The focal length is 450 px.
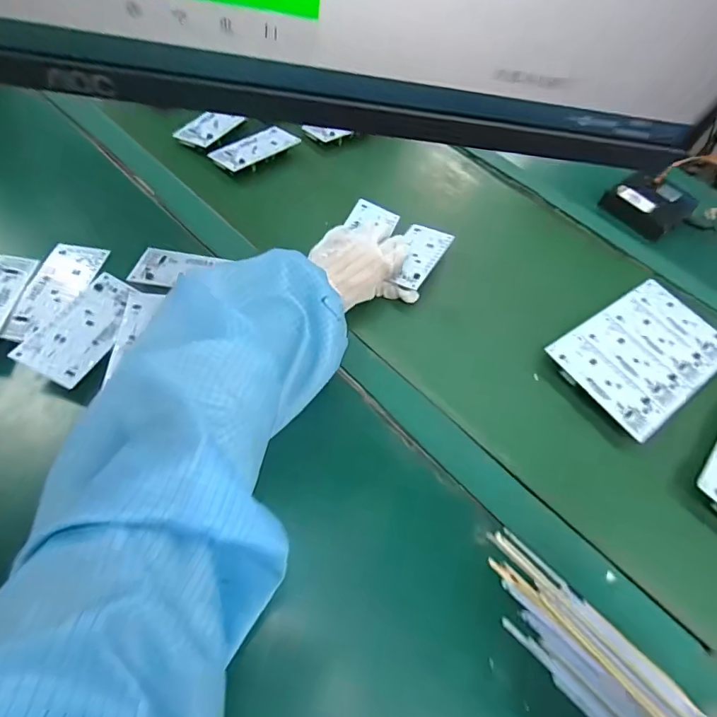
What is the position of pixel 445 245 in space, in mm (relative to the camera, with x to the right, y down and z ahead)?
(105, -136, 536)

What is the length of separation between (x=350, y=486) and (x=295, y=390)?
99 millimetres

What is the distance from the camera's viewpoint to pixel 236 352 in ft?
1.007

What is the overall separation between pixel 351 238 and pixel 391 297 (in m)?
0.079

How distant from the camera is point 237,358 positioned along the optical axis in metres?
0.305

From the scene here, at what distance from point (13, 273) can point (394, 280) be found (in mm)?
375

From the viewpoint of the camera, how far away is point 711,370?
1.595ft

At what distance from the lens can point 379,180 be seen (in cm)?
69.2

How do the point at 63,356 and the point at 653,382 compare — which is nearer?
the point at 63,356

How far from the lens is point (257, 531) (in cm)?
23.7

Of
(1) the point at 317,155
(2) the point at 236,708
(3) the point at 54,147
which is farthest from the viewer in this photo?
(3) the point at 54,147

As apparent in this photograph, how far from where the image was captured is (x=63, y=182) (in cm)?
90.4

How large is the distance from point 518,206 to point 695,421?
0.384m

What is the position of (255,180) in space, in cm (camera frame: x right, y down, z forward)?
(-14.2, -24.6, 61.8)

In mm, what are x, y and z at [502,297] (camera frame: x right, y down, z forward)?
(240, -102, 745)

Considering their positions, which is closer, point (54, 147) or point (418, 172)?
point (418, 172)

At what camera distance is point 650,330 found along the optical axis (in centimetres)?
51.1

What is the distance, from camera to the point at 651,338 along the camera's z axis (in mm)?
504

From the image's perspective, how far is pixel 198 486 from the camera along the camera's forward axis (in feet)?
0.718

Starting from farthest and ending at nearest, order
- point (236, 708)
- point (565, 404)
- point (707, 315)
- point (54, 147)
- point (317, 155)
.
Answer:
point (54, 147), point (317, 155), point (707, 315), point (565, 404), point (236, 708)

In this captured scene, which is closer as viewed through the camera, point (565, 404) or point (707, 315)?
point (565, 404)

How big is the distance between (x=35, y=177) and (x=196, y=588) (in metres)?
0.954

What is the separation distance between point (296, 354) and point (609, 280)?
499 mm
